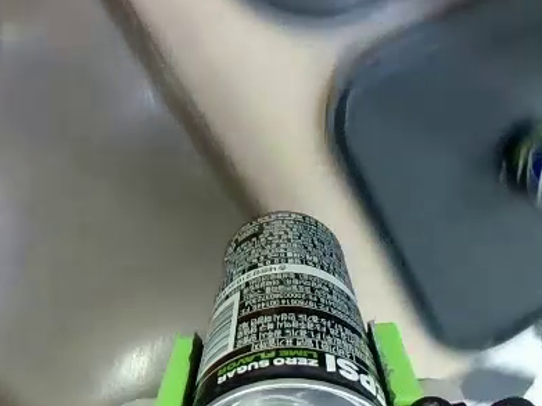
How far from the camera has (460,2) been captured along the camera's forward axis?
10.84 inches

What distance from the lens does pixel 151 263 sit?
31.6 centimetres

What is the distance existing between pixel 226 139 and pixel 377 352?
18.9cm

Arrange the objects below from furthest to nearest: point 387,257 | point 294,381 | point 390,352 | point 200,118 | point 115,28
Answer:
point 387,257 > point 200,118 > point 115,28 > point 390,352 > point 294,381

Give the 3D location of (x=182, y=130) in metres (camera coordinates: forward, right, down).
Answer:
(0.287, -0.051, -0.042)

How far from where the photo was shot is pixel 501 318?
36.3cm

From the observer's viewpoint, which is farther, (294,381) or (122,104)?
(122,104)

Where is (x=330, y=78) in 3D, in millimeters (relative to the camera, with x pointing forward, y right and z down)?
(287, 35, -73)

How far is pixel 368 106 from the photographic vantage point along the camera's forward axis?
293 mm

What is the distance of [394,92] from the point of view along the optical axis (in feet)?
0.957

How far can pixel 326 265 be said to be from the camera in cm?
16.1

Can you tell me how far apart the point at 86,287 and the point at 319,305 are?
0.760 ft

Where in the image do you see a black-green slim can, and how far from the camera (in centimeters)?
(283, 311), 12.9 centimeters

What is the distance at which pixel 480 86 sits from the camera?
0.295m

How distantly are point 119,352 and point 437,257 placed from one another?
0.769 ft

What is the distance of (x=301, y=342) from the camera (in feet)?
0.381

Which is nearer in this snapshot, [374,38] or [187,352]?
[187,352]

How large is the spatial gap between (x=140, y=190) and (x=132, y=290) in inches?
2.81
